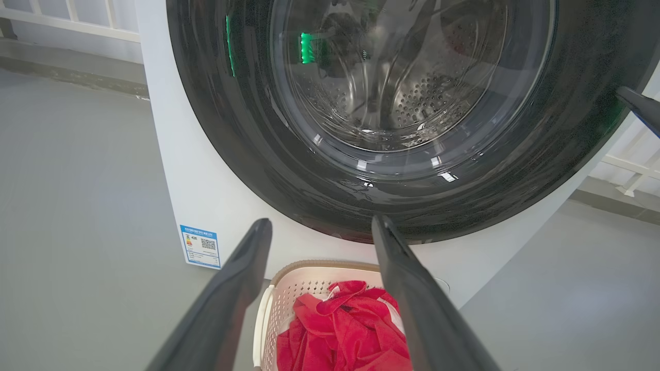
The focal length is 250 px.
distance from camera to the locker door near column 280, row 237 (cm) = no locker door in view
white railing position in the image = column 72, row 21
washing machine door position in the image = column 412, row 201
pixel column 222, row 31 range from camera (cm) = 22.7
